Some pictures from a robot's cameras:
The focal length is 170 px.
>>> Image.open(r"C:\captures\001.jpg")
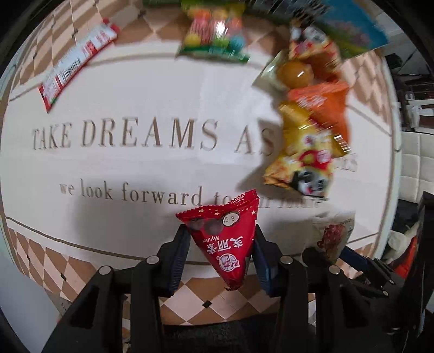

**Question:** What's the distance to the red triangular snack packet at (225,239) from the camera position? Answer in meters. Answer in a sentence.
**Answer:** The range from the camera to the red triangular snack packet at (225,239) is 0.095 m.

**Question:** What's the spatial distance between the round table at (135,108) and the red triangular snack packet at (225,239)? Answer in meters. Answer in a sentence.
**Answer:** Going straight from the round table at (135,108) to the red triangular snack packet at (225,239) covers 0.138 m.

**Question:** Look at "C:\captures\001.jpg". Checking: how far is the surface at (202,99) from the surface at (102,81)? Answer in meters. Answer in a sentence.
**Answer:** The actual distance between the surface at (202,99) and the surface at (102,81) is close to 0.116 m.

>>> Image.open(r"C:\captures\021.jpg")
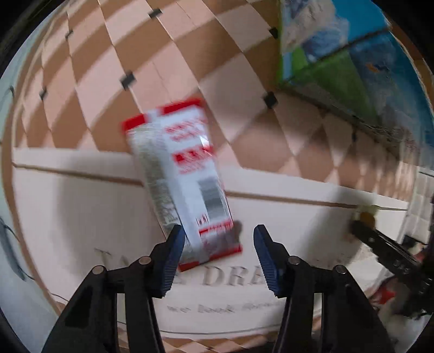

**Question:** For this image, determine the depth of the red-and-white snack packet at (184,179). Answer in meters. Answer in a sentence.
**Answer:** The depth of the red-and-white snack packet at (184,179) is 0.104 m.

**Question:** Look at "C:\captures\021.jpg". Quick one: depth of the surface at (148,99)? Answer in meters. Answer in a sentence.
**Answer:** The distance from the camera to the surface at (148,99) is 0.088 m.

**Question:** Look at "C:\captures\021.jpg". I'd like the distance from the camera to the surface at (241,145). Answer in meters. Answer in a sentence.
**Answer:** The camera depth at the surface at (241,145) is 0.104 m.

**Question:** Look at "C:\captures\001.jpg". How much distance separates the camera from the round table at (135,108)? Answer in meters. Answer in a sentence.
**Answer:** The round table at (135,108) sits 0.133 m from the camera.

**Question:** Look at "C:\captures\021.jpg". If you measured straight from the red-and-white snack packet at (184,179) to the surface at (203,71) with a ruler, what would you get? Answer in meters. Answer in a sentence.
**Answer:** The estimated distance from the surface at (203,71) to the red-and-white snack packet at (184,179) is 0.071 m.

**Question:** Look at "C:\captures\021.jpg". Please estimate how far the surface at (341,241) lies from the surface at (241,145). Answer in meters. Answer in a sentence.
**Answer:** From the surface at (341,241) to the surface at (241,145) it is 0.168 m.

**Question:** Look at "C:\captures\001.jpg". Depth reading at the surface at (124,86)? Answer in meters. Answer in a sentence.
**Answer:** Looking through the camera, the surface at (124,86) is about 0.127 m away.

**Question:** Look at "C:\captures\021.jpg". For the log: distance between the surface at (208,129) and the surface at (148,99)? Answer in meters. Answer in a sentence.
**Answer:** The straight-line distance between the surface at (208,129) and the surface at (148,99) is 0.043 m.

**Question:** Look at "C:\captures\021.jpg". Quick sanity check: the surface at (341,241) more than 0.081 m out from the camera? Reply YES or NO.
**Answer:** YES

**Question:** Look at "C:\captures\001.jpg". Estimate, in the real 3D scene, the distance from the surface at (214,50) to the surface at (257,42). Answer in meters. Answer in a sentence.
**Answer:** The surface at (214,50) and the surface at (257,42) sit about 0.062 m from each other.

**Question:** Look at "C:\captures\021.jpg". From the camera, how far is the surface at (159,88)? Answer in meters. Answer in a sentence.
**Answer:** Along the camera's viewing axis, the surface at (159,88) is 0.087 m out.

